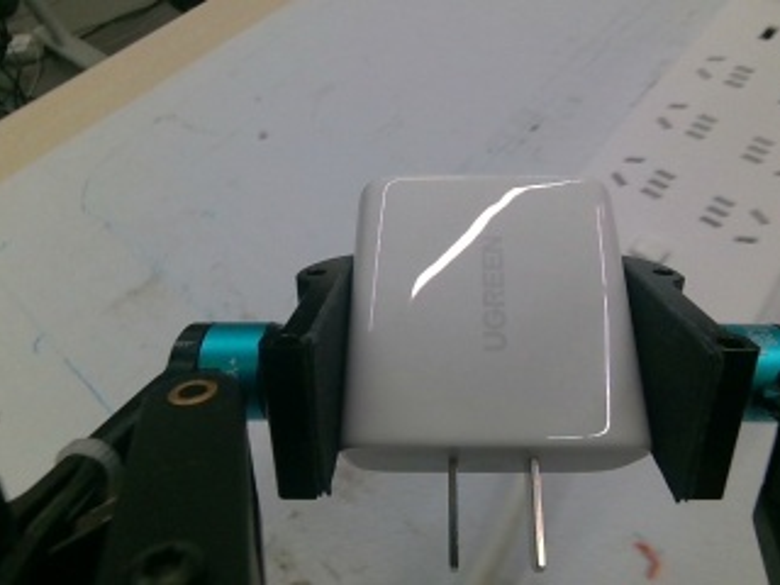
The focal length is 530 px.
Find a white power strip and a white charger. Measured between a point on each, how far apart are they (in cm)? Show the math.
White power strip: pixel (722, 157), depth ≈ 23.1 cm
White charger: pixel (496, 379), depth ≈ 9.0 cm
Offset across the image ≈ 13.8 cm
Depth offset = 23.1 − 9.0 = 14.1 cm
Total distance = √(offset across the image² + depth offset²) = √(13.8² + 14.1²) = 19.7 cm
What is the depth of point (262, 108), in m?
0.309
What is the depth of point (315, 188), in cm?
26.9
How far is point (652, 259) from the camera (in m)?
0.198
